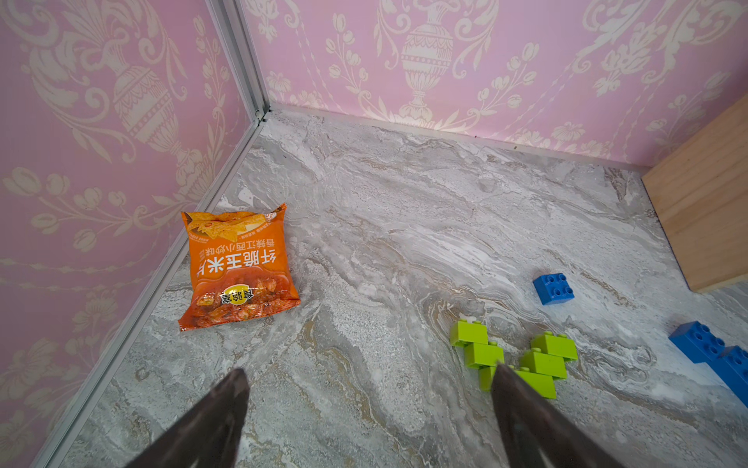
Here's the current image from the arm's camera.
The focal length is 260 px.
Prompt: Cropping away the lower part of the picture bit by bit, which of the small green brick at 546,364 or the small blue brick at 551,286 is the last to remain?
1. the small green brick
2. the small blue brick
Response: 2

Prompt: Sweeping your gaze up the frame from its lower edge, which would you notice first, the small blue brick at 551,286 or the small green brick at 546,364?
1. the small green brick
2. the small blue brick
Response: 1

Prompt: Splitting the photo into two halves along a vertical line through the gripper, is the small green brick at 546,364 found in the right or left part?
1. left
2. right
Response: 2

